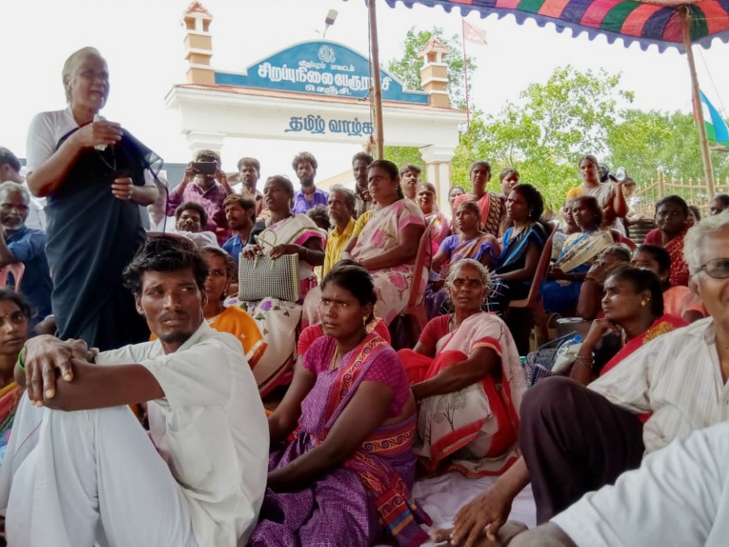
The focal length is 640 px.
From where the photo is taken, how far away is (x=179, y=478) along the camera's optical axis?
1.88m

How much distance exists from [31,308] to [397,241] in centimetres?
223

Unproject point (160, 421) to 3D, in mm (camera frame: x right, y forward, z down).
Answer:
(-616, 1935, 448)

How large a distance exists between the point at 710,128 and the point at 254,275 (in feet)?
25.2

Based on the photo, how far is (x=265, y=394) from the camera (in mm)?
3730

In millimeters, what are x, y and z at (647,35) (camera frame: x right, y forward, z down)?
(2715, 6121, -2289)

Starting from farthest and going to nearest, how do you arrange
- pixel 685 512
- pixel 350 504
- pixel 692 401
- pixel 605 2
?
1. pixel 605 2
2. pixel 350 504
3. pixel 692 401
4. pixel 685 512

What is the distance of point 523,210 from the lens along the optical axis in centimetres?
458

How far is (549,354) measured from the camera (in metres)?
3.40

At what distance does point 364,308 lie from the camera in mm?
2582

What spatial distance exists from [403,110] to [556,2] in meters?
7.40

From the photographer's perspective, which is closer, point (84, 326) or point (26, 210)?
point (84, 326)

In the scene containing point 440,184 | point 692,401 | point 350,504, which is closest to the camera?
point 692,401

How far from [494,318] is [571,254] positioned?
2.02 metres

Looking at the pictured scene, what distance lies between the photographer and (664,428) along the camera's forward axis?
1702 millimetres

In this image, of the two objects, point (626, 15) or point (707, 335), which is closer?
point (707, 335)

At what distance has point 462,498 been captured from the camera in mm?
2636

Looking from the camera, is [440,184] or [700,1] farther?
[440,184]

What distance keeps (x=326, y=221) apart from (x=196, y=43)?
24.1ft

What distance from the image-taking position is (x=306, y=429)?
255 cm

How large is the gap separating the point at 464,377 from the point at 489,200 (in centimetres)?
325

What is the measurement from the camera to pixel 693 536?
1165 millimetres

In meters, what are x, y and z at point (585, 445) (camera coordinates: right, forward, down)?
(0.60, 1.75, 0.47)
